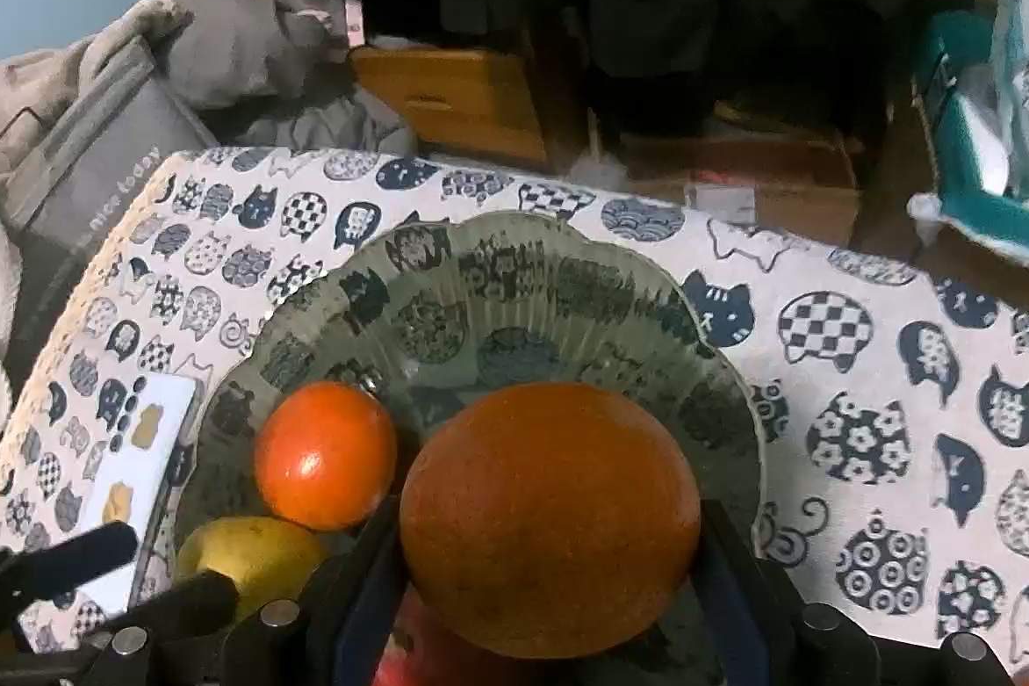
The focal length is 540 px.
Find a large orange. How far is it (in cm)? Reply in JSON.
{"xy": [550, 509], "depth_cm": 8.9}
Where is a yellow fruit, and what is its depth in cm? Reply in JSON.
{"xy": [267, 556], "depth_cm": 16.8}
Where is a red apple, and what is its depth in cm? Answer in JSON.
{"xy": [433, 679], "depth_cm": 14.1}
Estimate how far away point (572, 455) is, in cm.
9.3
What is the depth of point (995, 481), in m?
0.166
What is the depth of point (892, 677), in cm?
6.0
